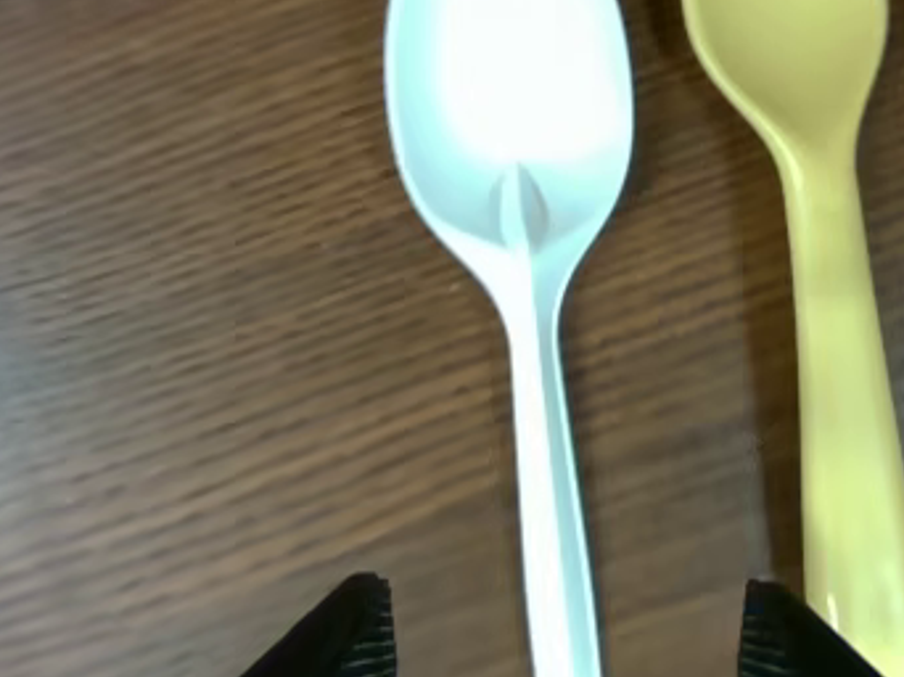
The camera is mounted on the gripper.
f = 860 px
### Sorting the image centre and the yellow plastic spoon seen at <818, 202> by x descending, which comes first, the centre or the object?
The object

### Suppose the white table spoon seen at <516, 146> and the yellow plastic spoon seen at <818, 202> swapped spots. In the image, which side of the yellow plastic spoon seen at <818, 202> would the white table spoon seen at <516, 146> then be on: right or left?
Right

